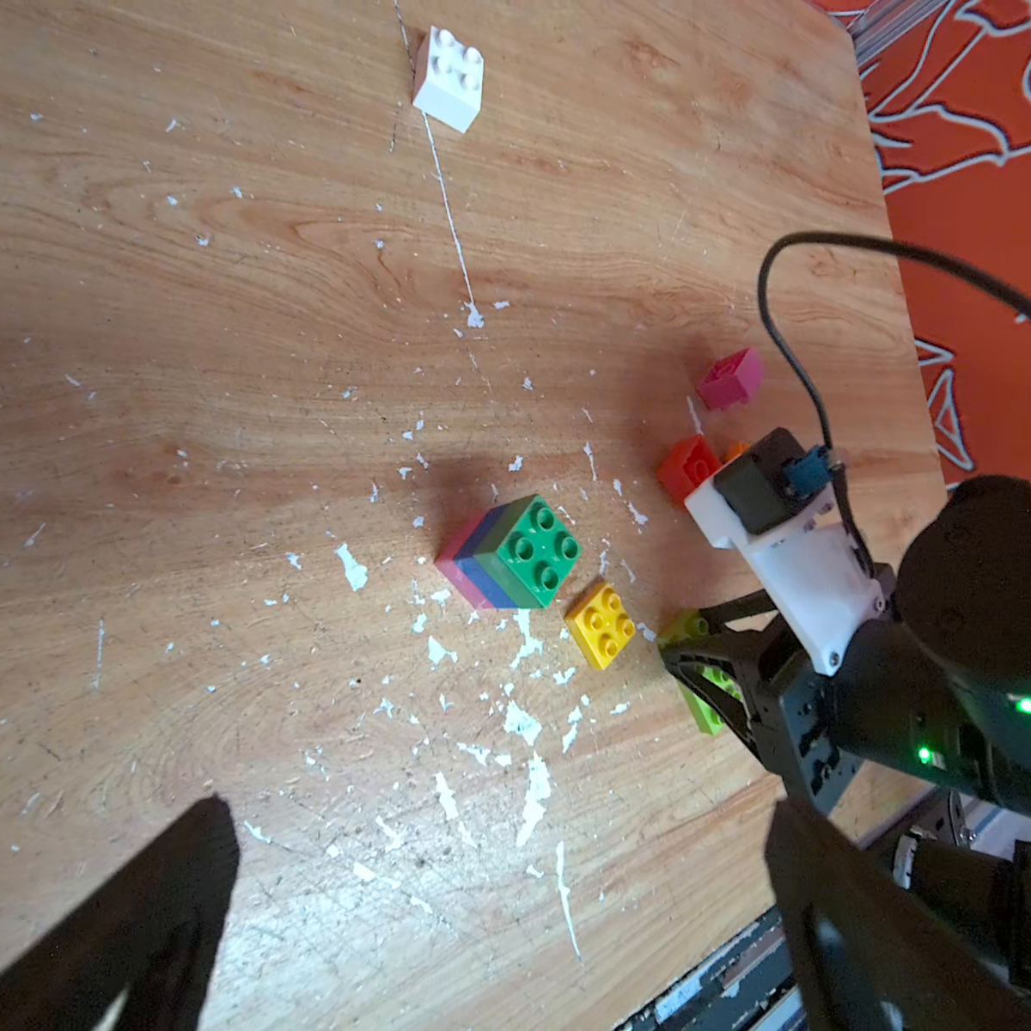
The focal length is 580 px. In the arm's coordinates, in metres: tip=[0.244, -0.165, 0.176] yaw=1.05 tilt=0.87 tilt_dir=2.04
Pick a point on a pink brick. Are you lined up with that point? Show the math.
Pink brick: at (732, 379)
Where the gripper would land if lowered straight down: (277, 719)
Gap right in the picture ≈ 0.261 m
Gap up in the picture ≈ 0.183 m
Picture right, in the arm's axes = (cos(yaw), sin(yaw)) = (cos(1.05), sin(1.05)) = (0.498, 0.867)
Picture up, in the arm's axes = (-sin(yaw), cos(yaw)) = (-0.867, 0.498)
Move = gap right · picture right + gap up · picture up = 0.261 · (0.498, 0.867) + 0.183 · (-0.867, 0.498) = (-0.029, 0.317) m
Target = tip + move = (0.244, -0.165) + (-0.029, 0.317) = (0.215, 0.152) m
Length of the move = √((-0.029)² + 0.317²) = 0.318 m
Lined up (within 0.02 m)? 0.318 ≥ 0.02, so no
